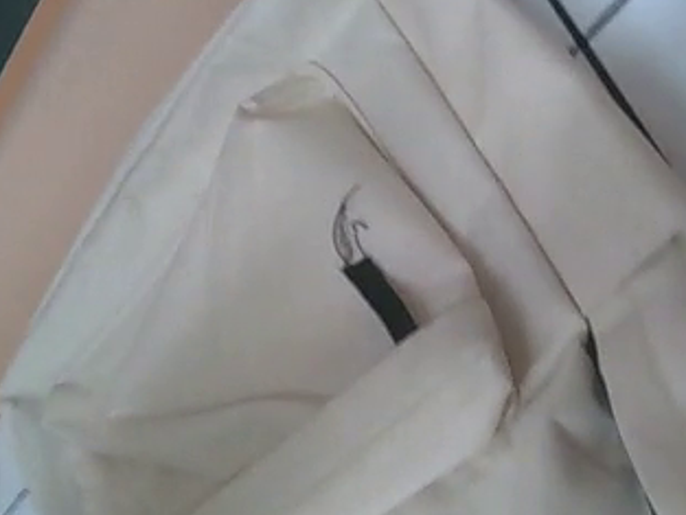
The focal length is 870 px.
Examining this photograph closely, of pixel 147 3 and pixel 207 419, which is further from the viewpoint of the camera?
pixel 147 3

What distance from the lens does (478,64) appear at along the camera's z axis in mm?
308

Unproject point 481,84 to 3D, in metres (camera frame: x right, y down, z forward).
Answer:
(0.050, -0.062, 0.307)

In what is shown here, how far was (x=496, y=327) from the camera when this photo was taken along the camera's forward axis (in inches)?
10.63

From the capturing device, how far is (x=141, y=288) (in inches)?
16.95

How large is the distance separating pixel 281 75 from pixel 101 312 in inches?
6.04

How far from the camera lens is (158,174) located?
417 mm

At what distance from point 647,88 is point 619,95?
1.2 centimetres

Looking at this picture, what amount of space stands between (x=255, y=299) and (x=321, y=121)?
0.08 m

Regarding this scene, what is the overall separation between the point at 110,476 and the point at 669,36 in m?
0.30

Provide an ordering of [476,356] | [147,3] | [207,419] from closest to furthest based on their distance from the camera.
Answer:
1. [476,356]
2. [207,419]
3. [147,3]

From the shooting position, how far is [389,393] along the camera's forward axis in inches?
10.80

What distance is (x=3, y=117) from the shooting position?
0.58m

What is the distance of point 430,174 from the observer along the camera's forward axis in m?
0.31

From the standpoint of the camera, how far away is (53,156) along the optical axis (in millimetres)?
615

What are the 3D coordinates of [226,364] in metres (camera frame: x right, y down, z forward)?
(-0.046, 0.043, 0.353)

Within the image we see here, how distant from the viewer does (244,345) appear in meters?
0.35

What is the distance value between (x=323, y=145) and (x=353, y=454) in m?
0.13

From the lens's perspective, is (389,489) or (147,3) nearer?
(389,489)

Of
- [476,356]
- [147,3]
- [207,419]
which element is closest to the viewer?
[476,356]

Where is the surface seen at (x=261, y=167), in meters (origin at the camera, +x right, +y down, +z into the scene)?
(-0.032, -0.037, 0.362)

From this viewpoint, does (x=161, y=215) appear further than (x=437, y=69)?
Yes

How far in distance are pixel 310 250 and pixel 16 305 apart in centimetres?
45.9
